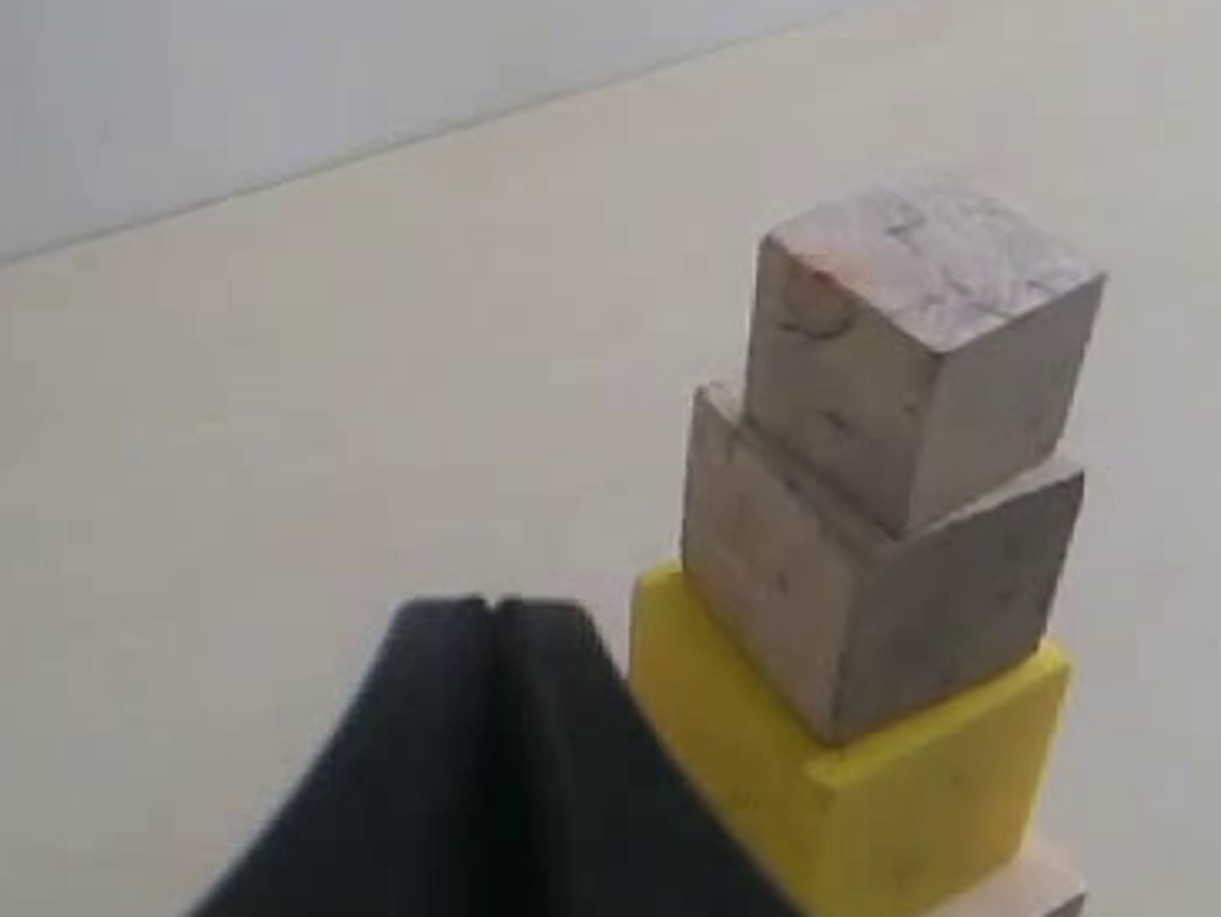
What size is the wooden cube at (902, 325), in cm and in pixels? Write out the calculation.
Real span: about 6.1 cm
Edge pixels: (784, 227), (1050, 450)
Span in the image = sqrt((1050 - 784)^2 + (450 - 227)^2) = 347 px
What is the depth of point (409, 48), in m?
0.720
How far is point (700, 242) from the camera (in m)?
0.677
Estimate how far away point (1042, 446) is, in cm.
28.6
